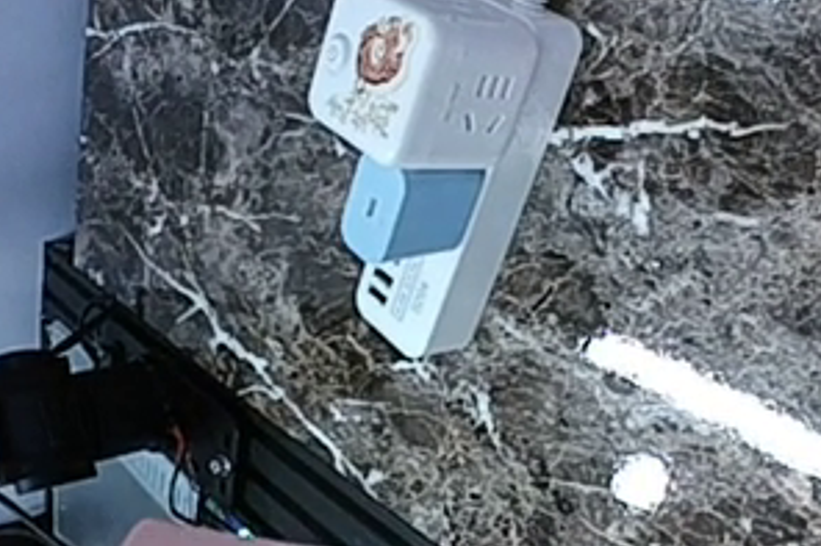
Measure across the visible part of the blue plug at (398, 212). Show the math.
Real span ≈ 5.1 cm
Edges: (344, 206), (470, 221)
Span in the image = √((470 − 344)² + (221 − 206)²) = 127 px
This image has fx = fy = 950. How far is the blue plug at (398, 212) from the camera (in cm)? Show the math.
Distance = focal length × real span ÷ span in the image = 950 × 5.1 ÷ 127 = 38.1 cm
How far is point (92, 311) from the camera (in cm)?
72.5
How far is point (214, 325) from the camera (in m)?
0.601
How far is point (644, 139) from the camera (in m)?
0.342
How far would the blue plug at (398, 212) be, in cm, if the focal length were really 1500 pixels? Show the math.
Distance = focal length × real span ÷ span in the image = 1500 × 5.1 ÷ 127 = 60.2 cm
